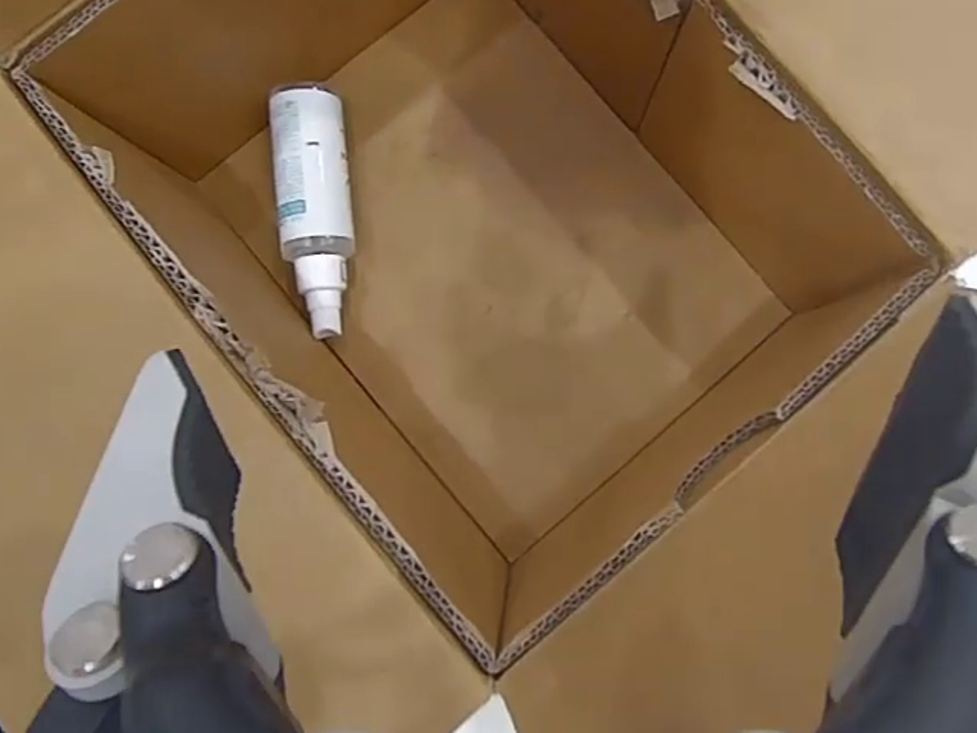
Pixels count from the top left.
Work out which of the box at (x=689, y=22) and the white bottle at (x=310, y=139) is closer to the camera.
the box
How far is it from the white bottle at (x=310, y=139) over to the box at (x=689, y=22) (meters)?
about 0.214 meters
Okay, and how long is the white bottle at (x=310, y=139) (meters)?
about 0.139 meters
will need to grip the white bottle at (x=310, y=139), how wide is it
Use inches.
about 1.5 inches
